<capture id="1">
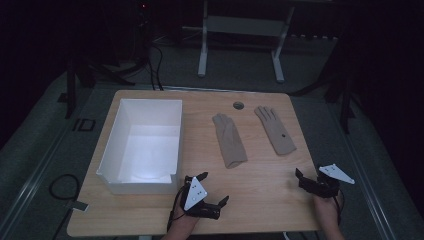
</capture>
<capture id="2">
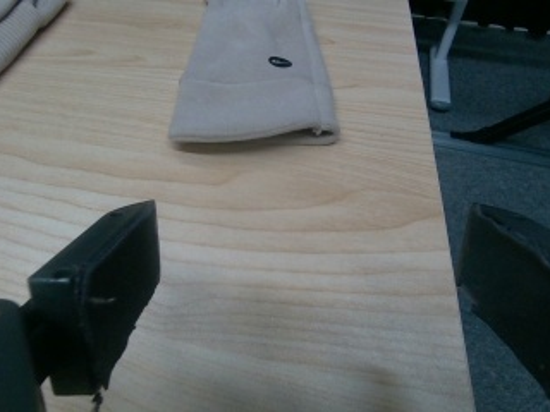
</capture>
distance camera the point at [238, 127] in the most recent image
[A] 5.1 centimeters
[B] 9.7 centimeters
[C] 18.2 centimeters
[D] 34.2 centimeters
[C]
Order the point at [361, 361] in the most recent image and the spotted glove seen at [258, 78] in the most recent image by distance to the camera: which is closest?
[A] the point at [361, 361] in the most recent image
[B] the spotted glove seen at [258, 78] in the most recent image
[A]
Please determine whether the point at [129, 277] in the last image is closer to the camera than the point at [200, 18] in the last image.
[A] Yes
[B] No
[A]
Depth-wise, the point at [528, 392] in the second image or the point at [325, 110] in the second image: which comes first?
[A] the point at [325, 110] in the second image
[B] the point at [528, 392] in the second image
[A]
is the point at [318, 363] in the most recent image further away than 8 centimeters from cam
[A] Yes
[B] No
[A]
